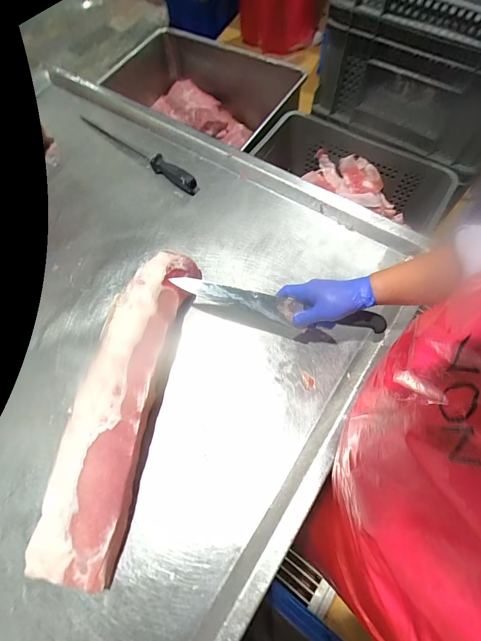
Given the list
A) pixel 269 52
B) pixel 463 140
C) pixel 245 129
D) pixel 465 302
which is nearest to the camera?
pixel 465 302

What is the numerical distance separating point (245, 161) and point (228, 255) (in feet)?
0.76

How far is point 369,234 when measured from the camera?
0.67m

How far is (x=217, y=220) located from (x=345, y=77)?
54.8cm

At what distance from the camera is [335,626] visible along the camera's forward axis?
1.10m

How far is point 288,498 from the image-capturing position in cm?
49.2

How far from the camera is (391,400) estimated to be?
0.33 meters

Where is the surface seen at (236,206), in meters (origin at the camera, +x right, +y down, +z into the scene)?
(-0.008, -0.249, 0.718)

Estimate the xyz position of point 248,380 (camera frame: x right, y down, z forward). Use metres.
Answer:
(0.015, 0.106, 0.578)

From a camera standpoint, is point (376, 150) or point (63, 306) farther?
point (376, 150)

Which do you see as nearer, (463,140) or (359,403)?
(359,403)

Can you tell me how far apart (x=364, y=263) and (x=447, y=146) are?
494 mm

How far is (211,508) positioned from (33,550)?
0.25m

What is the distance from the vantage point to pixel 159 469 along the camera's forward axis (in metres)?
0.55

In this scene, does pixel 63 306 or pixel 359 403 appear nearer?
pixel 359 403

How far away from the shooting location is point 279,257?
2.209 feet

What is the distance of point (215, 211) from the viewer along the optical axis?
71.8 cm

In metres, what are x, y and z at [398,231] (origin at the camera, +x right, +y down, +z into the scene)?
(0.314, -0.176, 0.652)

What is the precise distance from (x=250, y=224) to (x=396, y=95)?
519 mm

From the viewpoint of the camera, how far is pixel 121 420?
49.9 cm

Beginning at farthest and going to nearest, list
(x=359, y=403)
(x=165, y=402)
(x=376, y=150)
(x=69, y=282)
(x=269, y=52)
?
1. (x=269, y=52)
2. (x=376, y=150)
3. (x=69, y=282)
4. (x=165, y=402)
5. (x=359, y=403)

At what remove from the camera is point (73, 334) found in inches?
24.53

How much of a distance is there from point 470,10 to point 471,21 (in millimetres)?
20
